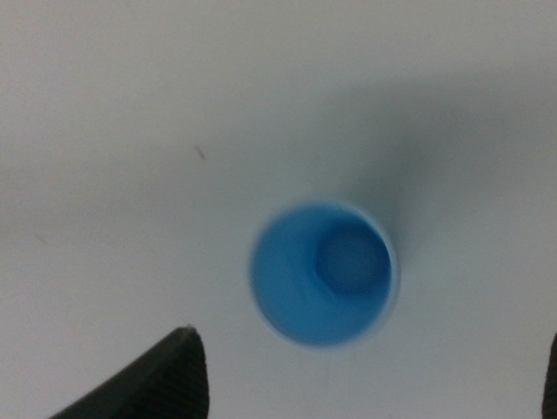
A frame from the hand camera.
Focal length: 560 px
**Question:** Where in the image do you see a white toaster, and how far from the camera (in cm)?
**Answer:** No white toaster visible

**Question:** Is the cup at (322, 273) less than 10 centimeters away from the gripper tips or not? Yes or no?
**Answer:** No

